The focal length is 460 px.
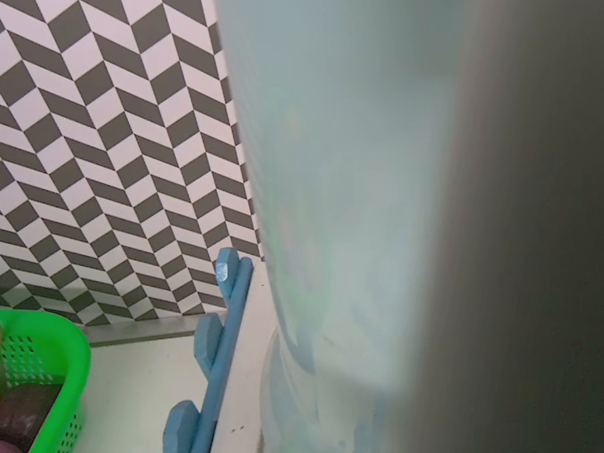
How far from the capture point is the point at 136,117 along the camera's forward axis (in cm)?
41.7

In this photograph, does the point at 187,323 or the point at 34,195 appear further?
the point at 187,323

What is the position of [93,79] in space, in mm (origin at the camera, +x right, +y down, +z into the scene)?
(-153, -107, 394)

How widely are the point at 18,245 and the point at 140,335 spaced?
14.8 cm

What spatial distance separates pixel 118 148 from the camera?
0.439 meters

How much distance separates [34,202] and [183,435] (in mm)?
343

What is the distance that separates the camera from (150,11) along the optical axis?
0.358 meters

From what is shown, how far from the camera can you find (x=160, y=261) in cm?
53.8

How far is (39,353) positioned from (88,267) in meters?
0.095

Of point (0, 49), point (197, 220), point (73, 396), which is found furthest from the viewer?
point (197, 220)

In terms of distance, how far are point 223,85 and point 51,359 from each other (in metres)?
0.282

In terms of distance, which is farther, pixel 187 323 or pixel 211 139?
pixel 187 323

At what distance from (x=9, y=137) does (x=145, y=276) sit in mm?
182

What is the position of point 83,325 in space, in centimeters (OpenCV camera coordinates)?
(-24.0, 10.6, 59.9)

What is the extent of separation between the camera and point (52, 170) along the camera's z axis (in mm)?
456

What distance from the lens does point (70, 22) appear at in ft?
1.199

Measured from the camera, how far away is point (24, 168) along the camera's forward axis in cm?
45.3

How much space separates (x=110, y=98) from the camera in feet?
1.331

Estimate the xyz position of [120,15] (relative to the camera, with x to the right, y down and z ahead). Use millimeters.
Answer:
(-124, -143, 361)

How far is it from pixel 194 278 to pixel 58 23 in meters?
0.275

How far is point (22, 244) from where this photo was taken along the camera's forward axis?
0.518 meters

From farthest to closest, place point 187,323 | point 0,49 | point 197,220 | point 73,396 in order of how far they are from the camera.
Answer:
point 187,323 > point 197,220 > point 73,396 > point 0,49
